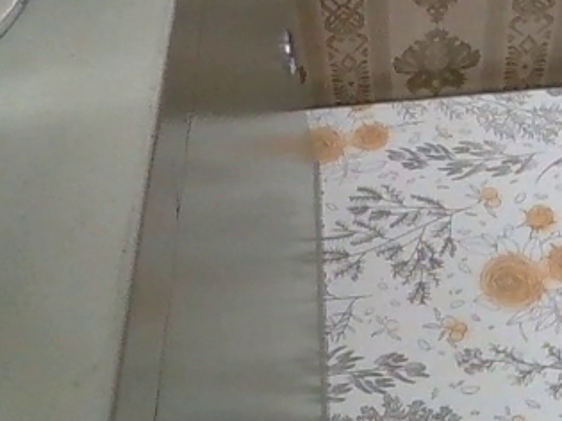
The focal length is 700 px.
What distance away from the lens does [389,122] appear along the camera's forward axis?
0.570 metres

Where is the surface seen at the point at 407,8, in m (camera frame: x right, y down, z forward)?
(0.096, -0.155, 0.525)

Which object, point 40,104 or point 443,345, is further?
point 443,345

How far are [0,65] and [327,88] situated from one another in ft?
1.545

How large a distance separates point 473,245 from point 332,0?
8.14 inches

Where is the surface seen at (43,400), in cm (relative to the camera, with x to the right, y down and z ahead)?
(-3.3, 2.7, 9.8)

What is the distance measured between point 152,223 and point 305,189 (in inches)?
12.60

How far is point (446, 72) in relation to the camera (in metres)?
0.580

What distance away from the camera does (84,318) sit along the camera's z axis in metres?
0.105

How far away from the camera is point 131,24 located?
0.143m

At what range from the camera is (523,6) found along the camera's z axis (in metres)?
0.522

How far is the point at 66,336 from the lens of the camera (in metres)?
0.103

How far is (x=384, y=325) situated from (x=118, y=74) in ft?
1.209

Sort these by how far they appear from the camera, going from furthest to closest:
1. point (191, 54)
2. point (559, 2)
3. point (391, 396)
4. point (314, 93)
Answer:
point (314, 93), point (559, 2), point (391, 396), point (191, 54)

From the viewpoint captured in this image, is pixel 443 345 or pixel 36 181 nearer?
pixel 36 181

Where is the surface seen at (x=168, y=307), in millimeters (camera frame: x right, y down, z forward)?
(-20, 17, 125)

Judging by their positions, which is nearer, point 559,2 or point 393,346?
point 393,346

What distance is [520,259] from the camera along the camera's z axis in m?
0.485

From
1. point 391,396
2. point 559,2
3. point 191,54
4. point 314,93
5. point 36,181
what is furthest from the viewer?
point 314,93

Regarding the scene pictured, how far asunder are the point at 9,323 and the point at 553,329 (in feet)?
1.354

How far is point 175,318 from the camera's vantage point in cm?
13.0

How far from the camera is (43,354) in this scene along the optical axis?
0.336 ft

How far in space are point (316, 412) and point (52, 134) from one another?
1.006 ft
